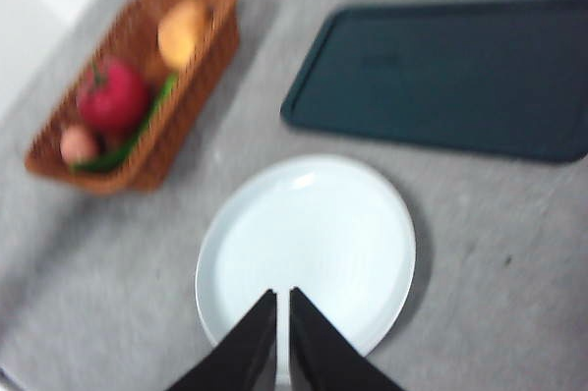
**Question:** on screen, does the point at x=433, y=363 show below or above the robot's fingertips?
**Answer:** In the camera image, the point at x=433, y=363 is below the robot's fingertips.

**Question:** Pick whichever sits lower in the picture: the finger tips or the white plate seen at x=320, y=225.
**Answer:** The finger tips are lower in the picture.

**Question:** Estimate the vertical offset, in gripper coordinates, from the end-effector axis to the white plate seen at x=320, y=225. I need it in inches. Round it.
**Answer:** The gripper should go 3 inches down.

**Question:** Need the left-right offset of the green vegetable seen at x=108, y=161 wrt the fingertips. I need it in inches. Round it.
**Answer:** Best guess: 7 inches to the left.

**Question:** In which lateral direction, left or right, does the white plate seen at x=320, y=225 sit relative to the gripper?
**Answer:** Right!

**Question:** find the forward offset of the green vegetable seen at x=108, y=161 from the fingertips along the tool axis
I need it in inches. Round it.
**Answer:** Close to 14 inches.

